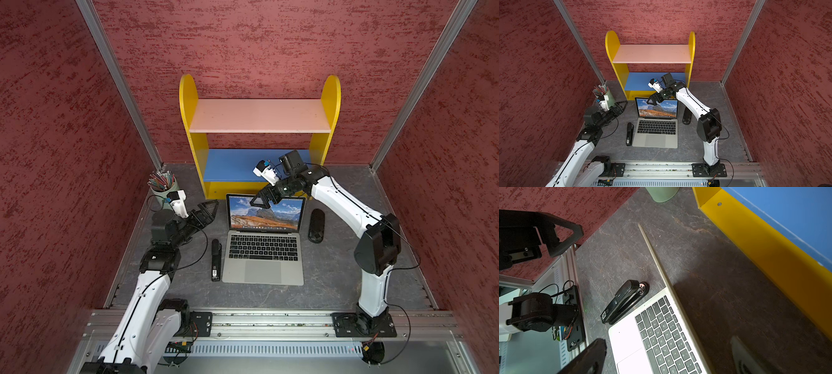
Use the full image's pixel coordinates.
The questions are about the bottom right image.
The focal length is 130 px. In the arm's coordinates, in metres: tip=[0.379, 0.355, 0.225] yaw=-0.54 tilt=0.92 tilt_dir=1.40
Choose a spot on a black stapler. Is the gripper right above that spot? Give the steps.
Black stapler: at (626, 300)
Spot straight below the gripper: (710, 333)
Error right in the picture: about -0.195 m
Error up in the picture: about 0.067 m
Picture right, in the arm's axes = (cos(yaw), sin(yaw)) = (cos(-0.54), sin(-0.54)) = (0.858, -0.514)
Picture up, in the arm's axes = (-sin(yaw), cos(yaw)) = (0.514, 0.858)
Move = error right * picture right + error up * picture up = -0.195 * (0.858, -0.514) + 0.067 * (0.514, 0.858) = (-0.133, 0.158) m
Goal = tip + move = (0.379, 0.355) + (-0.133, 0.158) = (0.246, 0.513) m
Distance to move = sqrt((-0.133)^2 + 0.158^2) = 0.207 m
Lined up (within 0.02 m)? 0.207 >= 0.02, so no
